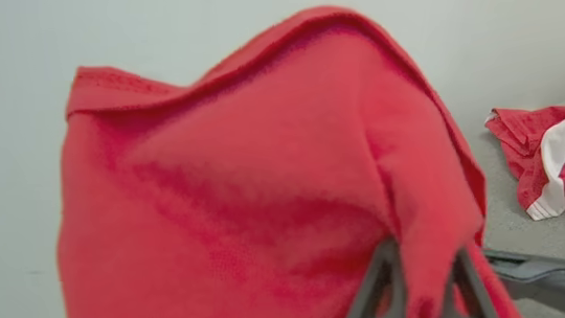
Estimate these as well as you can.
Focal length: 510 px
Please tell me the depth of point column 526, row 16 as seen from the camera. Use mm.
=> 925mm
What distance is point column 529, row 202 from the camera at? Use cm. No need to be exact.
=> 48cm
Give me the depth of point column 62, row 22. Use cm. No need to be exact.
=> 57cm
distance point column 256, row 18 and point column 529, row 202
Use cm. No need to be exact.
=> 40cm
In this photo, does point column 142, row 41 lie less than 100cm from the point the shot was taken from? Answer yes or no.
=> yes
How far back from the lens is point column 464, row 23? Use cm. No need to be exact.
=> 85cm
